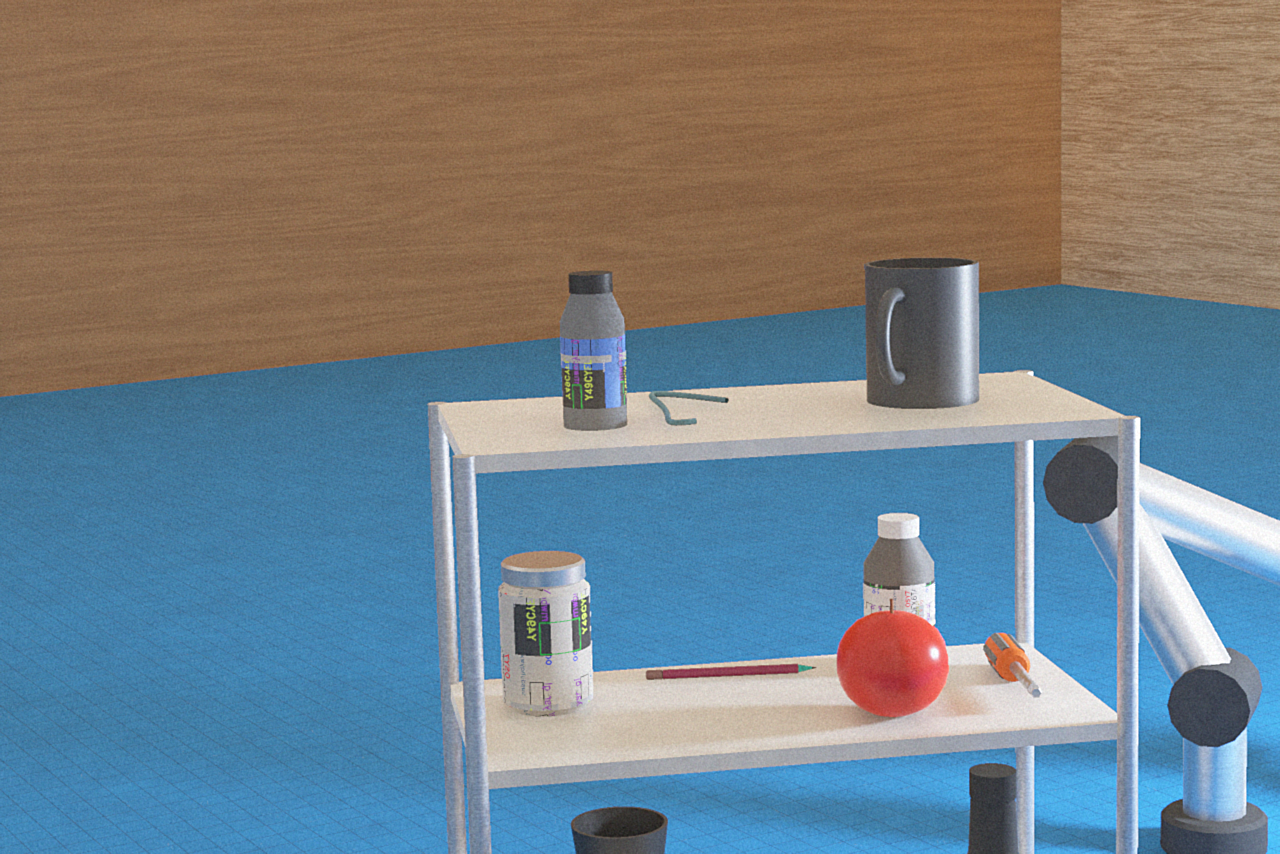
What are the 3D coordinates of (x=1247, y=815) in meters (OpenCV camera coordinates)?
(0.511, 0.327, 2.003)

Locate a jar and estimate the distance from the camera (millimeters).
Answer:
[545, 633], 1675 millimeters

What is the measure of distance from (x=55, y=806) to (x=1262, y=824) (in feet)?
3.60

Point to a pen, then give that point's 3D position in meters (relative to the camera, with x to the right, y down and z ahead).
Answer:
(726, 671), at (0.065, 0.182, 1.776)

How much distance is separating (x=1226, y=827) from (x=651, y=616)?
1024 millimetres

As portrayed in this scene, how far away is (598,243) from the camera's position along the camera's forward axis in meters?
5.50

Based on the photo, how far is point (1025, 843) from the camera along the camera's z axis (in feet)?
6.15

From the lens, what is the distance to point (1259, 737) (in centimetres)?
233.0

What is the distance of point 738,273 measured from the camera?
5715 millimetres

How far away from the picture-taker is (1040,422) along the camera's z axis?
5.223 feet

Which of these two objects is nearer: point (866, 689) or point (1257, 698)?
point (866, 689)

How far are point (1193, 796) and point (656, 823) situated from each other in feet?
1.52

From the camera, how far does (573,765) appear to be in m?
1.58

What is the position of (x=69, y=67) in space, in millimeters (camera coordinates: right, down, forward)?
(-1154, -727, 4815)

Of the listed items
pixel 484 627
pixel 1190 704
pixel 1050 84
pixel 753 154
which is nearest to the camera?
pixel 1190 704

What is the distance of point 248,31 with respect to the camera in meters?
5.00

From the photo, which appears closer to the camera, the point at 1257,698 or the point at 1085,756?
the point at 1257,698

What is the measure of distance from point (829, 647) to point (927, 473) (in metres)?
1.05

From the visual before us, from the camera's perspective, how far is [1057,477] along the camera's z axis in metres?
1.98
